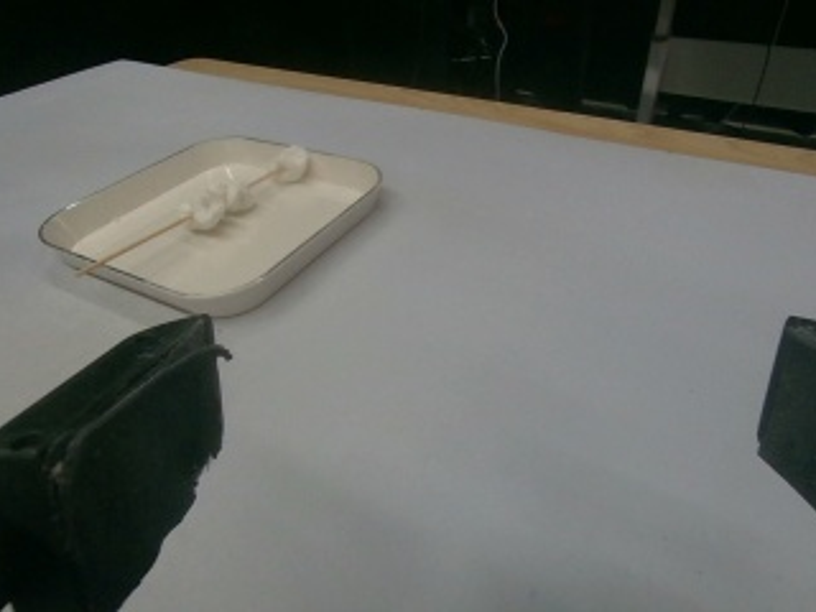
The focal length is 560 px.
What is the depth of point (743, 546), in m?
0.166
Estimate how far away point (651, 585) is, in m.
0.159
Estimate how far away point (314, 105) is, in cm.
48.6
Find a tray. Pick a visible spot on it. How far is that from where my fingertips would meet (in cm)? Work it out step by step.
Where the fingertips would meet: at (476, 338), depth ≈ 11.2 cm
Tray: at (276, 274), depth ≈ 26.0 cm
Forward = object depth − fingertip depth = 26.0 − 11.2 = 14.8 cm
Right of the fingertips ≈ -8.2 cm
Down from the fingertips ≈ -2.1 cm
Total distance = √(forward² + right² + down²) = √(14.8² + (-8.2)² + (-2.1)²) = 17.0 cm
